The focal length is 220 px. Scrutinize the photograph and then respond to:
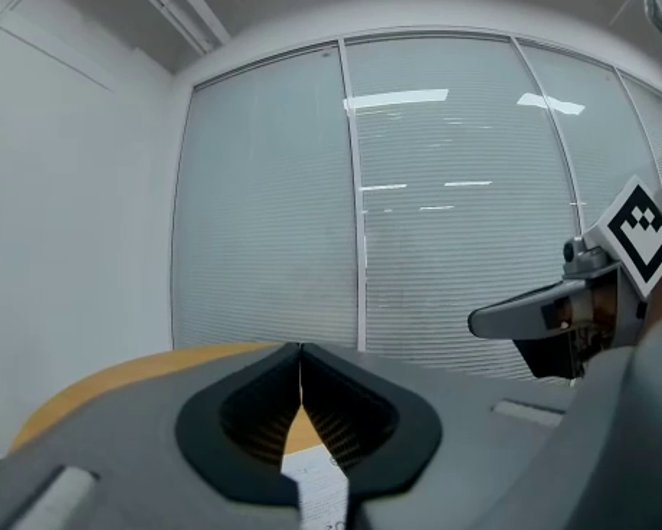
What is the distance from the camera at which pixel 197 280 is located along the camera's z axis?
42.31 inches

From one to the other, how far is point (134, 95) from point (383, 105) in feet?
5.192

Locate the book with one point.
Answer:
(321, 484)

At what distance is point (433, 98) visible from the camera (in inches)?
33.62

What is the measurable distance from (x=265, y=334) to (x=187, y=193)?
0.942 metres

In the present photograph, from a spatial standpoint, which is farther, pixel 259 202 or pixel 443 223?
pixel 259 202

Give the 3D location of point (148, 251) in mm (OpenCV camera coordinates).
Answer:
(-1092, -58, 1041)

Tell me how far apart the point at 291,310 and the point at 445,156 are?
0.991 metres

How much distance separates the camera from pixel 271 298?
1.004m

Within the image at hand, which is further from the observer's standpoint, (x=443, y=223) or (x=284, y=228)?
(x=284, y=228)

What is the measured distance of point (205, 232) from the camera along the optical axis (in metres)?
1.064

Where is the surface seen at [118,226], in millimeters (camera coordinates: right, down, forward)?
(-1159, -182, 850)

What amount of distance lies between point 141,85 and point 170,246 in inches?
47.03

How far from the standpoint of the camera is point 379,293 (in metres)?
0.923

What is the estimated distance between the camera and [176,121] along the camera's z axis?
42.55 inches

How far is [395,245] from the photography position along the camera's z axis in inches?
35.80

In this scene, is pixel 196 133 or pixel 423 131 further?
pixel 196 133

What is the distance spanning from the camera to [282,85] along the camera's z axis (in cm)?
98.4
